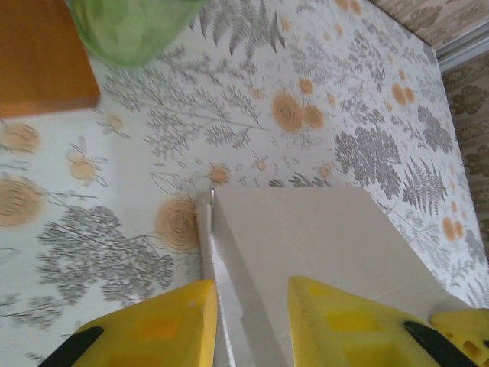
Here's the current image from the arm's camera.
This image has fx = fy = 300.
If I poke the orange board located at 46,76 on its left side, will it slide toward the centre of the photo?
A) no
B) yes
B
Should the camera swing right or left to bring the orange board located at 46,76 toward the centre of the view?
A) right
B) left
B
